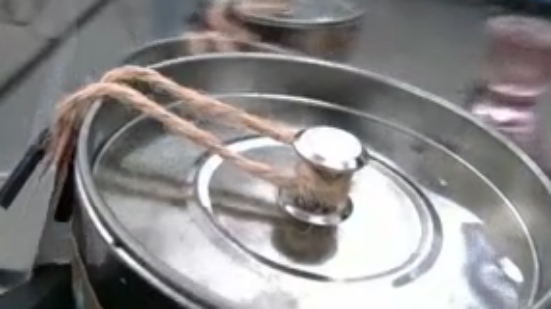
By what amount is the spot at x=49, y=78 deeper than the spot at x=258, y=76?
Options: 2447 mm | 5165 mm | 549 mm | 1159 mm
2447 mm
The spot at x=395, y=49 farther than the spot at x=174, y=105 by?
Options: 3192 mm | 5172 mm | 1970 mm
3192 mm
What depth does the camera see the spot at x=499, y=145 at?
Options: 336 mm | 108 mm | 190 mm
108 mm
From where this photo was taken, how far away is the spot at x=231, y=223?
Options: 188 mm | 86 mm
86 mm
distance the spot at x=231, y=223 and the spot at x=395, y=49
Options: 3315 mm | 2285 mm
3315 mm
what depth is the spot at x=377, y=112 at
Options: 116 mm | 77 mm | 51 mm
116 mm
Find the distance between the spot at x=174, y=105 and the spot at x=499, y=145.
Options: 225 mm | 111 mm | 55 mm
55 mm
